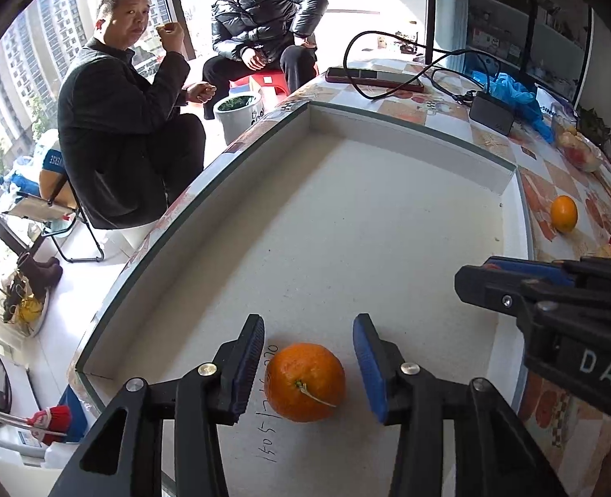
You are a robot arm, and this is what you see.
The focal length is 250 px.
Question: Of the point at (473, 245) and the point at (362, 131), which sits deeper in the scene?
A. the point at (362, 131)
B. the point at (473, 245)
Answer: A. the point at (362, 131)

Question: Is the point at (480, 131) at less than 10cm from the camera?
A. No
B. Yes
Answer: A. No

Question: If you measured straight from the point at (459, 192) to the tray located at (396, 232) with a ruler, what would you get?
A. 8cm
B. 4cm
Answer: A. 8cm

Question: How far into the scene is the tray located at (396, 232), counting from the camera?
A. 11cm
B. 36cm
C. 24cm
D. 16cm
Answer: D. 16cm

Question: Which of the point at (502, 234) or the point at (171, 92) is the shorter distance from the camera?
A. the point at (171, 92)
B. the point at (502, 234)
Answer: B. the point at (502, 234)

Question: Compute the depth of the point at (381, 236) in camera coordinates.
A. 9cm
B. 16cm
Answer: B. 16cm

